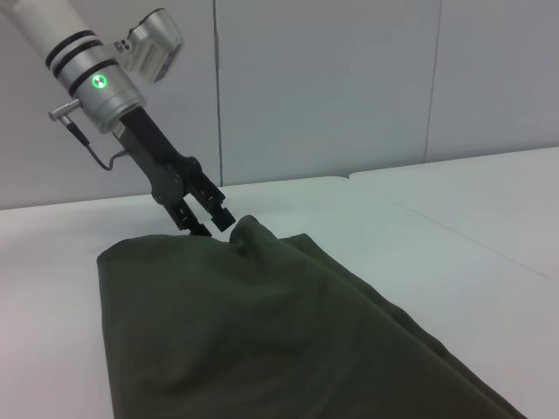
Operator: Does pixel <468, 333> sit beyond the 20 inches mark from the camera?
Robot: No.
Operator: What's the depth to pixel <531, 378>? Reply in plain English.
Robot: Approximately 14.9 inches.
Operator: how far away is pixel <160, 264> from the camera in this shot
Reply in plain English.
Robot: 20.7 inches.
Operator: between pixel <389, 399> and pixel <504, 340> which is further from camera
Reply in plain English.
Robot: Pixel <504, 340> is farther.
Operator: Please compare pixel <27, 202> and pixel <151, 25> and say which is nearer to the camera. Reply in plain English.
Robot: Pretty sure it's pixel <151, 25>.
